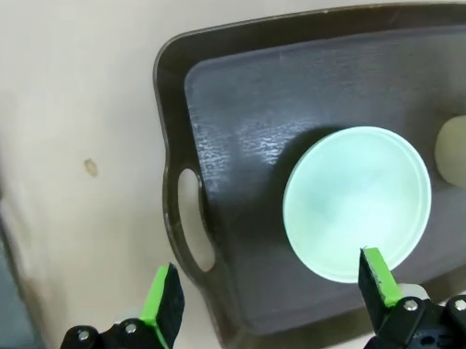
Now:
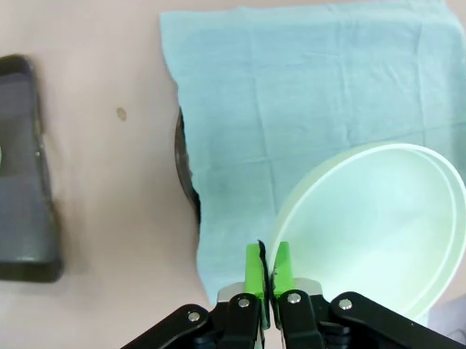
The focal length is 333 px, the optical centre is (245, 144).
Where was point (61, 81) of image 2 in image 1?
[13, 128]
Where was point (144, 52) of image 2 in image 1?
[115, 78]
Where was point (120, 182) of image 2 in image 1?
[104, 255]
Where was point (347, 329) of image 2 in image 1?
on the gripper
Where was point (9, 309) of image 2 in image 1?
out of view
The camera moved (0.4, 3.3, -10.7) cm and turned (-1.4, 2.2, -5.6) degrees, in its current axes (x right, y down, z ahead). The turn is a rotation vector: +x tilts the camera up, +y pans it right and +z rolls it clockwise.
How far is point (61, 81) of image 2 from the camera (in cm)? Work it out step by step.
Match in image 1: (13, 128)
Lens distortion: too large to triangulate
Estimated depth ≈ 34.0 cm
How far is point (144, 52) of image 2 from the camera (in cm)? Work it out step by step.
Match in image 1: (115, 78)
Lens distortion: too large to triangulate
Estimated depth ≈ 36.1 cm
